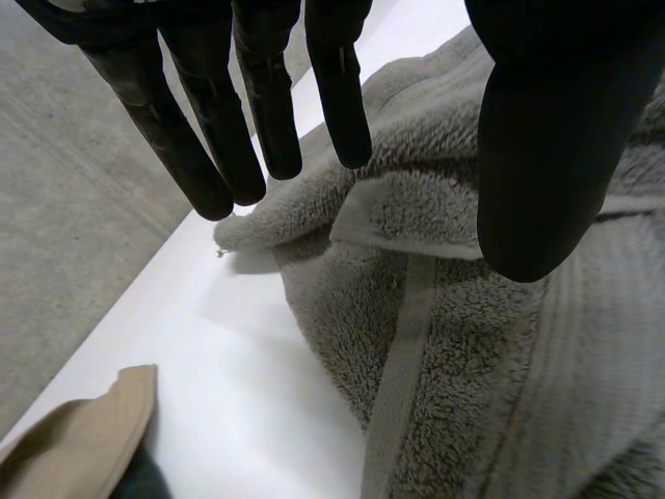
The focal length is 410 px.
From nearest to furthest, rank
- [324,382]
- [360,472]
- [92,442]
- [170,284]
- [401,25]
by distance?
[360,472] < [324,382] < [92,442] < [170,284] < [401,25]

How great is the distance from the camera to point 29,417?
0.46 m

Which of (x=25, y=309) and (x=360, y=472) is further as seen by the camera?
(x=25, y=309)

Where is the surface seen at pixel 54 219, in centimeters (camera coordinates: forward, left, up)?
(49.0, 33.8, 4.0)

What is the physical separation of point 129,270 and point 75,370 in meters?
0.14

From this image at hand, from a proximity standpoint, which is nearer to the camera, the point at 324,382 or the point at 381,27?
the point at 324,382

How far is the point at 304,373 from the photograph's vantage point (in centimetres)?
21.5

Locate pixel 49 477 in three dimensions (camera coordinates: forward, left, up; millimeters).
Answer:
(216, 152, -120)

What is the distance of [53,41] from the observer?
1.595ft

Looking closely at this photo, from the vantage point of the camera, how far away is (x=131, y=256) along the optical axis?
21.70 inches

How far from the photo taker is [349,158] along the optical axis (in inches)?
5.85

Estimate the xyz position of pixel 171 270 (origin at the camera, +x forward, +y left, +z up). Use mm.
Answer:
(469, 186, -21)

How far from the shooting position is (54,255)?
1.611ft

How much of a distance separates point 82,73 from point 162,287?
0.974ft

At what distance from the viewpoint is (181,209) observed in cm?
59.6

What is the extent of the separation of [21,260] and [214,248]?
0.796 feet

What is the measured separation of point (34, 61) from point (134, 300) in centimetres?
30.3

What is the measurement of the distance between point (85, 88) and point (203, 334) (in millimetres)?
395

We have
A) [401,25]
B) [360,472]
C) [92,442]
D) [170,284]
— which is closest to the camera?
[360,472]

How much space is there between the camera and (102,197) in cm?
52.6

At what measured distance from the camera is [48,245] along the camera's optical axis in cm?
48.7

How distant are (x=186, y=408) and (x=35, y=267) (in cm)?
34.9
